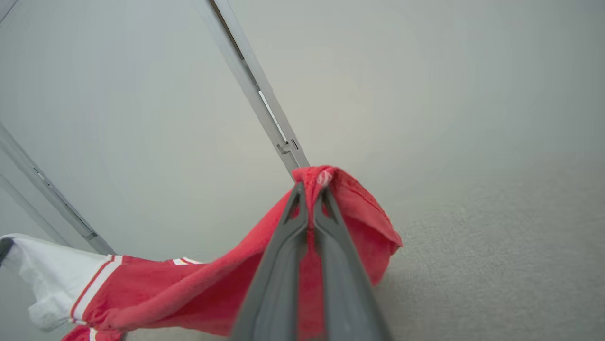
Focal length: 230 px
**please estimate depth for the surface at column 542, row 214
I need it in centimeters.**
29.4 cm

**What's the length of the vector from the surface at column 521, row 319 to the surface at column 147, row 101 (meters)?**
0.966 m

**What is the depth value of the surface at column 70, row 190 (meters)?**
0.975 m

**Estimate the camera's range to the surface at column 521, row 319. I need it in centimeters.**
20.8 cm

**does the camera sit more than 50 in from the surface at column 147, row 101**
nope

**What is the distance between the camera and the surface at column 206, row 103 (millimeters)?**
726 mm

